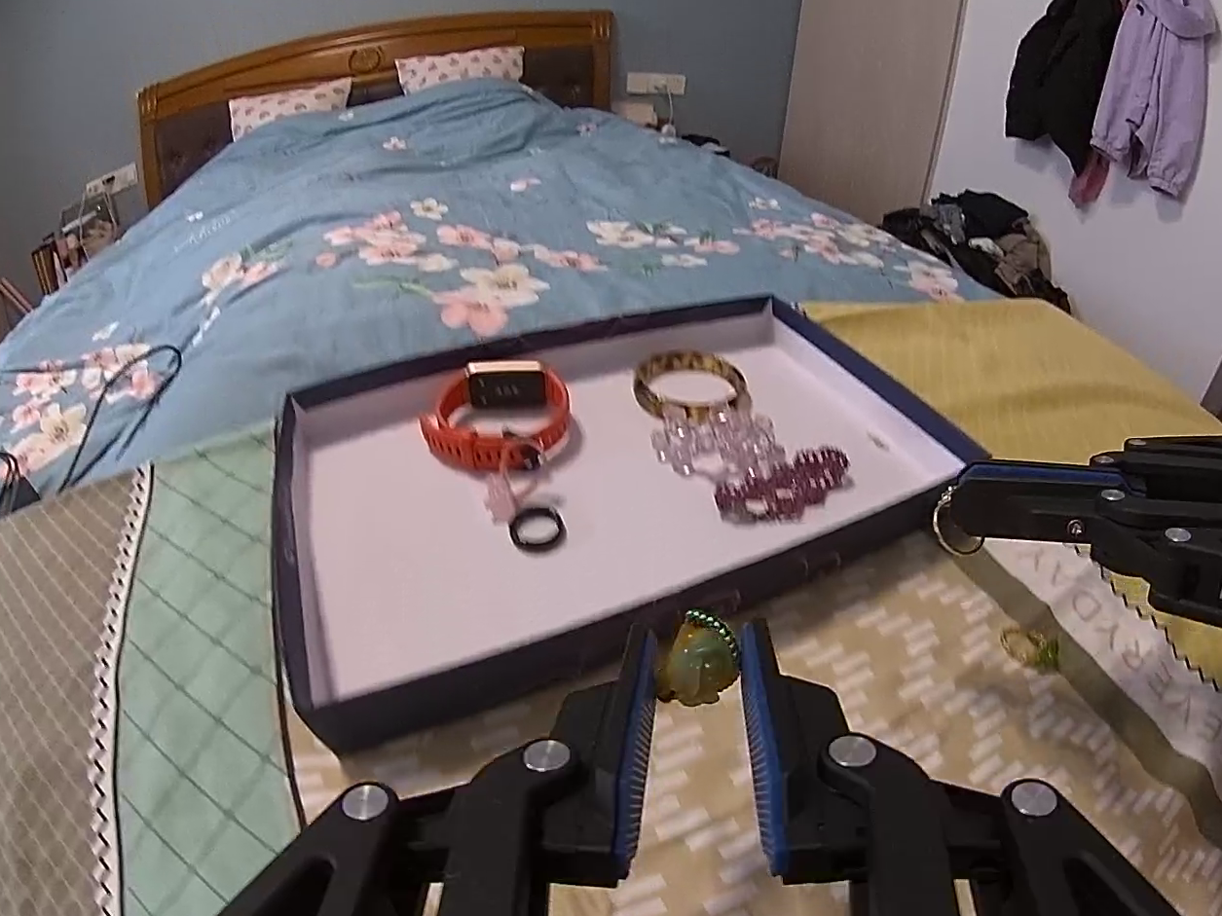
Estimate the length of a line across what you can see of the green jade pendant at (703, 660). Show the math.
True size ≈ 2.0 cm
Edge pixels: (682, 705), (723, 621)
Size in pixels = √((723 − 682)² + (705 − 621)²) = 93 px
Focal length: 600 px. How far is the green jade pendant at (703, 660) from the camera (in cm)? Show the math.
Distance = focal length × true size / size in pixels = 600 × 2.0 / 93 = 12.9 cm
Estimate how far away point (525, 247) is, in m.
0.735
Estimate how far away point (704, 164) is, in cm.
120.6
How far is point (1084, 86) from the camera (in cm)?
105.2
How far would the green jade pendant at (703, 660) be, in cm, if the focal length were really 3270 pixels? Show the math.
Distance = focal length × true size / size in pixels = 3270 × 2.0 / 93 = 70.3 cm
